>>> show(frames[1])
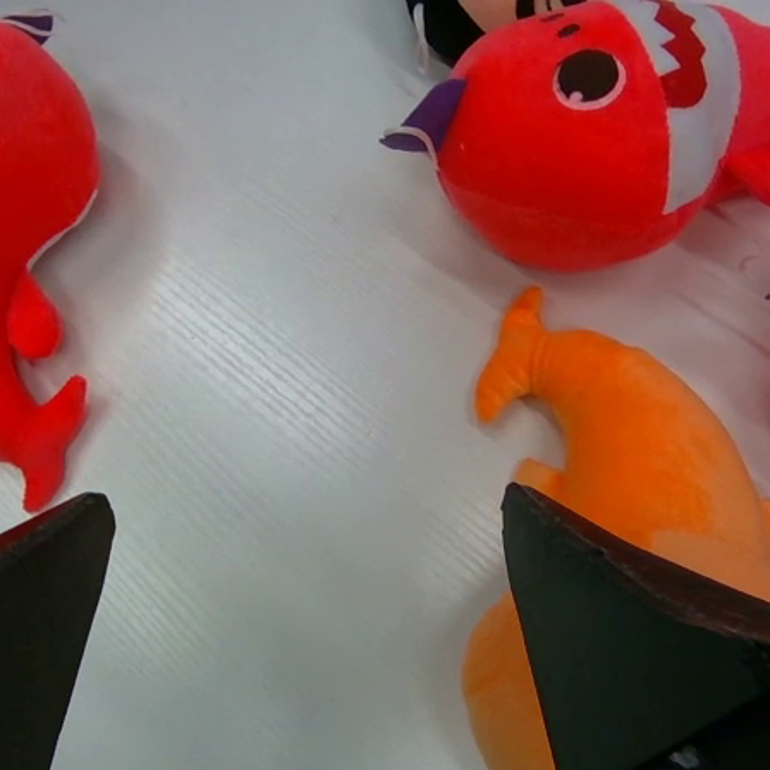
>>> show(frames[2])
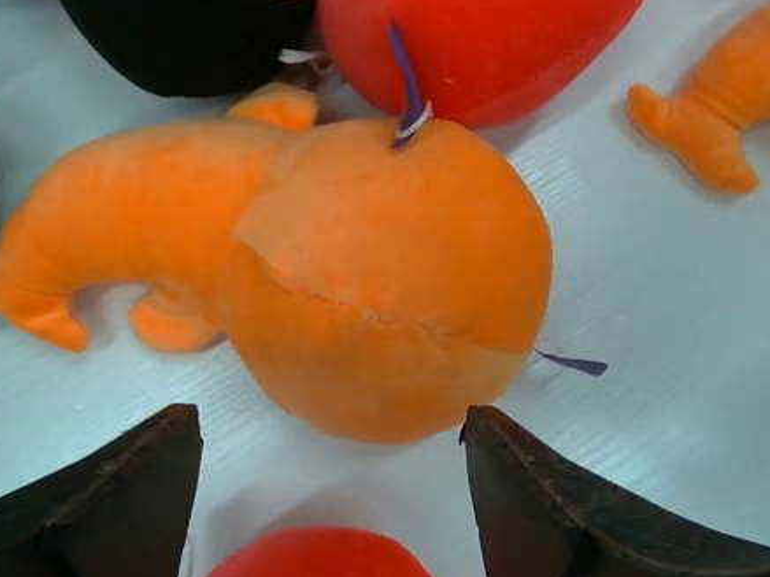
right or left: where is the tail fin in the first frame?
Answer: left
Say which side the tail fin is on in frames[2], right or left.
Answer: right
